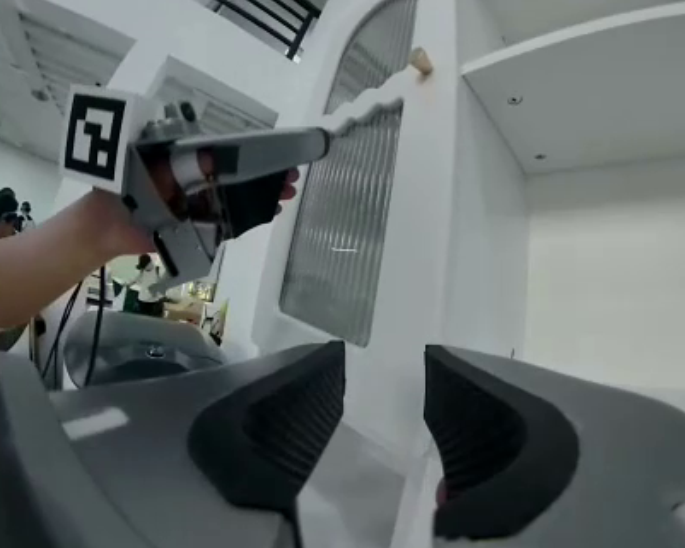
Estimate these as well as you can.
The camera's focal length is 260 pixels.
Q: how far is the knob at column 422, row 62 from the spot at column 417, row 87 in real life
Give it in metres.
A: 0.025 m.
Q: Between the spot at column 491, row 142 and the knob at column 422, row 62, what's closest to the camera?
A: The knob at column 422, row 62.
Q: what is distance of the spot at column 412, row 198 to the camera
Give it in metres.
A: 0.188 m.
Q: Measure how far the spot at column 412, row 198 and the spot at column 615, row 279 are from each other. Give it in metres.
A: 0.288 m.
Q: Estimate how far the spot at column 491, row 142 lies from the spot at column 484, row 118 in the physical scene. Give it in metres.
A: 0.027 m.
